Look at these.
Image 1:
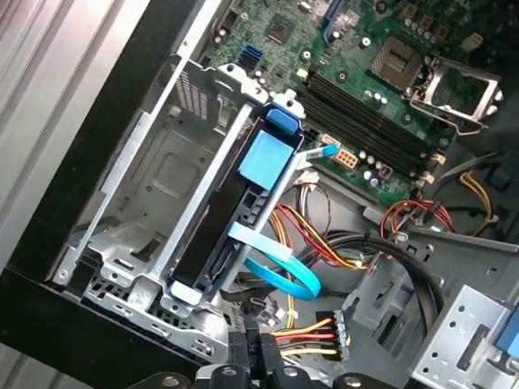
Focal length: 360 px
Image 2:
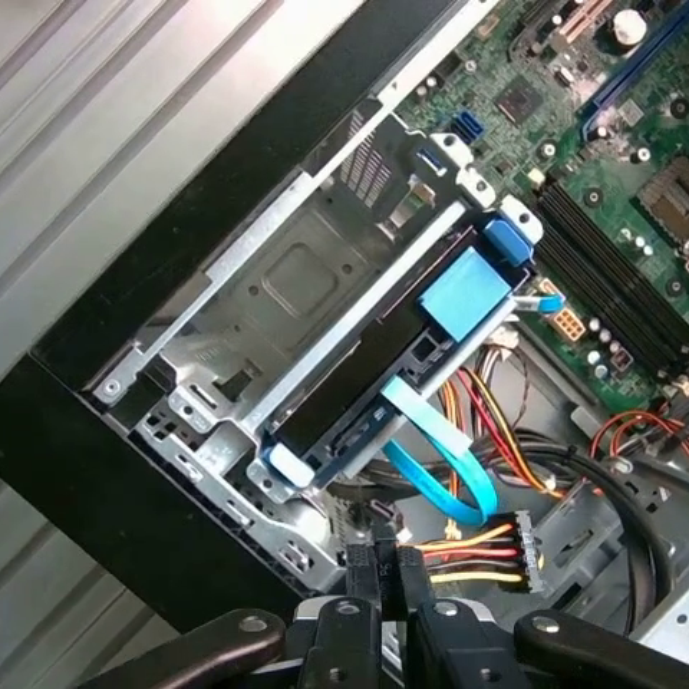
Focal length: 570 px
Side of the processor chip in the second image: right.
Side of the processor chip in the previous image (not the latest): right.
